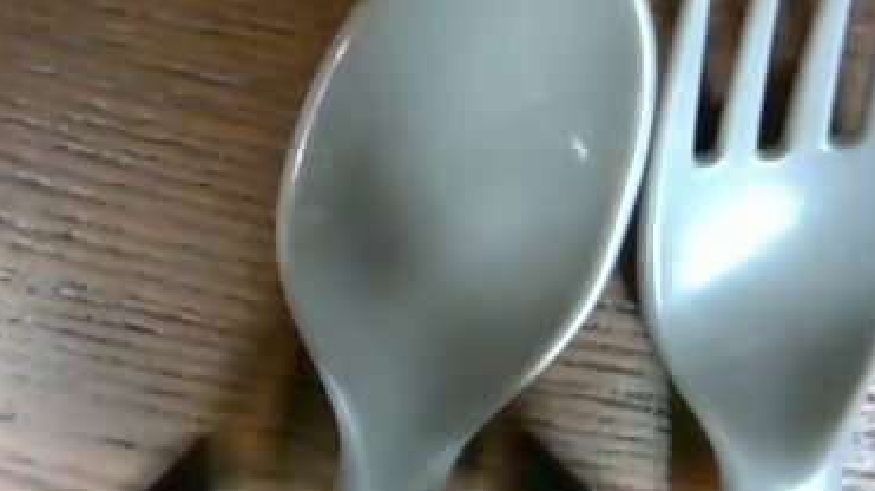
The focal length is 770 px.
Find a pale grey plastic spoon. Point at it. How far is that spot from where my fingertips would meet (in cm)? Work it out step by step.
Where the fingertips would meet: pixel (365, 469), depth ≈ 9.5 cm
Pale grey plastic spoon: pixel (461, 175), depth ≈ 7.0 cm
Ahead = object depth - fingertip depth = 7.0 - 9.5 = -2.5 cm
Right of the fingertips ≈ 0.9 cm
Down from the fingertips ≈ -3.6 cm
Straight-line distance = √(ahead² + right² + down²) = √((-2.5)² + 0.9² + (-3.6)²) = 4.5 cm
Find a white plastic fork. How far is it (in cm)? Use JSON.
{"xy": [772, 253], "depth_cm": 7.4}
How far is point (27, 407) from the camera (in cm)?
9.7
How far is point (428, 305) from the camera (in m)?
0.075
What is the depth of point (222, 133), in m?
0.080
